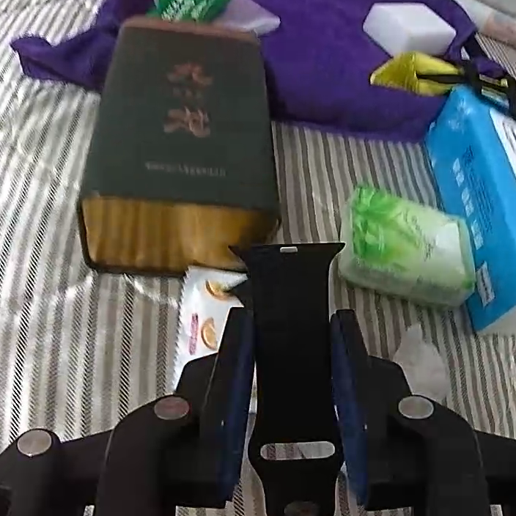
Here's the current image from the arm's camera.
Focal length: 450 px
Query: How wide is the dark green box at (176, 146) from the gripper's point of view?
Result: It's about 8 centimetres across.
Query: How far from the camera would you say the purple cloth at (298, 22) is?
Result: Roughly 36 centimetres from the viewpoint.
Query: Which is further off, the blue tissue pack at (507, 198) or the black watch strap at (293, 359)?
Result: The blue tissue pack, it's more distant.
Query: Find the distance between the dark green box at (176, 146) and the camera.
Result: Roughly 17 centimetres.
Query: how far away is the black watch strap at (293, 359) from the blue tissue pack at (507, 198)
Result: Roughly 17 centimetres in a straight line.
